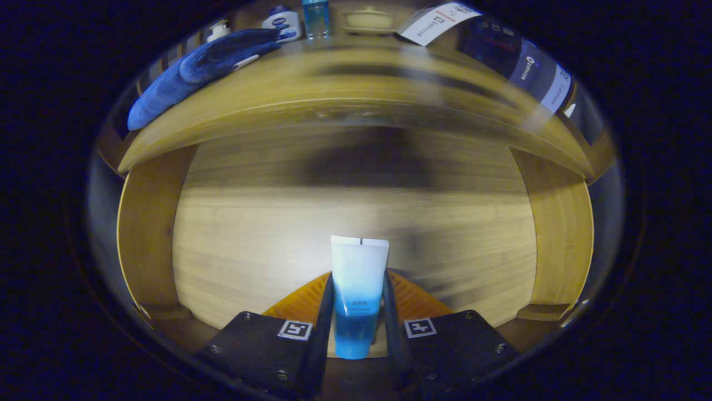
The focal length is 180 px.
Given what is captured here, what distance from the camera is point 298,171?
197mm

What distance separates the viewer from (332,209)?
0.598 feet

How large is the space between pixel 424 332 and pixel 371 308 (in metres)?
0.06

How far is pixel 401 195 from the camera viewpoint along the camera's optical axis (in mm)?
189

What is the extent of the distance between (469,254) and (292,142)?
0.26 meters

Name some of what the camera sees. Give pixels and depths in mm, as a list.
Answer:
- white-and-blue tube [359,289]: 115 mm
- open wooden drawer [356,222]: 177 mm

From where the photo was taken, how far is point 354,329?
0.349ft

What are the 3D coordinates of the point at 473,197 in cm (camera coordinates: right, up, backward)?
(13.7, 1.4, -18.9)

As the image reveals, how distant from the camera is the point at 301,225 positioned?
175mm

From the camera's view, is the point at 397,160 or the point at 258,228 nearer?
the point at 258,228

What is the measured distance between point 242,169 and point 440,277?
0.906 feet

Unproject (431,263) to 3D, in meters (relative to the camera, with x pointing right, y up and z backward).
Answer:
(0.071, -0.062, -0.163)

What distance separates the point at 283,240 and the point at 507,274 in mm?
264

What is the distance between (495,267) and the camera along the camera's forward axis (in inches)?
6.25

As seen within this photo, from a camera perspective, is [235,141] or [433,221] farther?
[235,141]

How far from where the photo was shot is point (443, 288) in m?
0.15

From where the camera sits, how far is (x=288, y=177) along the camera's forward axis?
19.5cm
